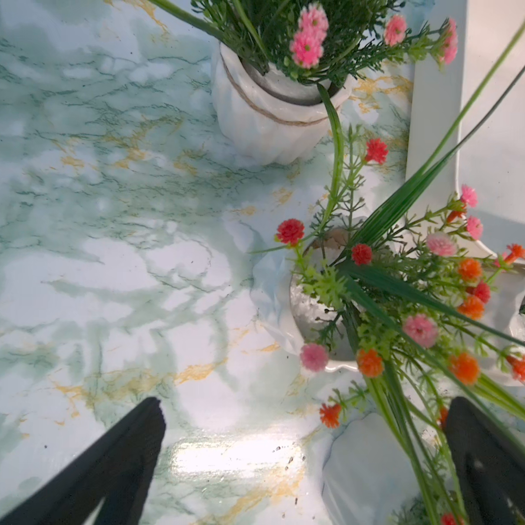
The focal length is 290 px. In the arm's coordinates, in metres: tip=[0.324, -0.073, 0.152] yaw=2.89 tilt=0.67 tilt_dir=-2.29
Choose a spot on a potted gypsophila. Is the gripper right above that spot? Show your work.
Potted gypsophila: pixel (295, 46)
Going straight down, the gripper lands at: (237, 339)
Error right in the picture ~ -0.004 m
Error up in the picture ~ 0.112 m
Picture right, in the arm's axes = (cos(yaw), sin(yaw)) = (cos(2.89), sin(2.89)) = (-0.969, 0.249)
Picture up, in the arm's axes = (-sin(yaw), cos(yaw)) = (-0.249, -0.969)
Move = error right * picture right + error up * picture up = -0.004 * (-0.969, 0.249) + 0.112 * (-0.249, -0.969) = (-0.024, -0.110) m
Target = tip + move = (0.324, -0.073) + (-0.024, -0.110) = (0.300, -0.183) m
Distance to move = sqrt((-0.024)**2 + (-0.110)**2) = 0.113 m
Lined up (within 0.02 m)? 0.113 >= 0.02, so no
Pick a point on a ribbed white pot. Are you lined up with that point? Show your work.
Ribbed white pot: pixel (274, 130)
Going straight down, the gripper lands at: (237, 339)
Error right in the picture ~ 0.012 m
Error up in the picture ~ 0.129 m
Picture right, in the arm's axes = (cos(yaw), sin(yaw)) = (cos(2.89), sin(2.89)) = (-0.969, 0.249)
Picture up, in the arm's axes = (-sin(yaw), cos(yaw)) = (-0.249, -0.969)
Move = error right * picture right + error up * picture up = 0.012 * (-0.969, 0.249) + 0.129 * (-0.249, -0.969) = (-0.044, -0.122) m
Target = tip + move = (0.324, -0.073) + (-0.044, -0.122) = (0.280, -0.195) m
Distance to move = sqrt((-0.044)**2 + (-0.122)**2) = 0.130 m
Lined up (within 0.02 m)? 0.130 >= 0.02, so no
